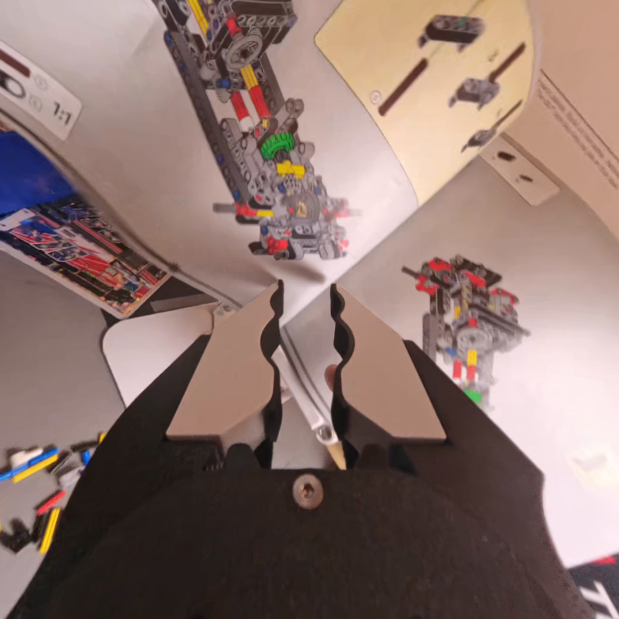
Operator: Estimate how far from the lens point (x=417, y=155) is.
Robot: approx. 5.4 inches
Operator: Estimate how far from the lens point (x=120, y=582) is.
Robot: approx. 1.5 inches
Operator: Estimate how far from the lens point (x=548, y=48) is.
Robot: approx. 6.6 inches
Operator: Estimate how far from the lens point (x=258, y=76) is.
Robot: approx. 4.3 inches
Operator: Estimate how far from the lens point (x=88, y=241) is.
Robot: approx. 11.9 inches
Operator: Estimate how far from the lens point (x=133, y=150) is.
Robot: approx. 4.6 inches
